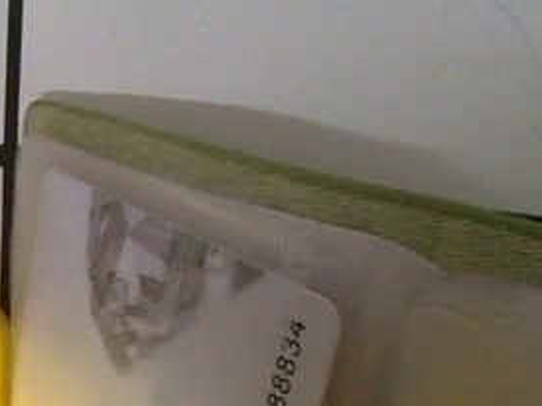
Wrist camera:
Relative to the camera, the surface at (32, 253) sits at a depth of 12.1 centimeters.
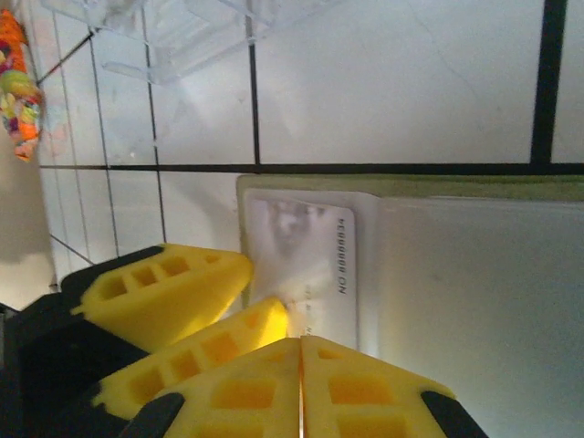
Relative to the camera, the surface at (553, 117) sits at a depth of 7.5 centimeters.
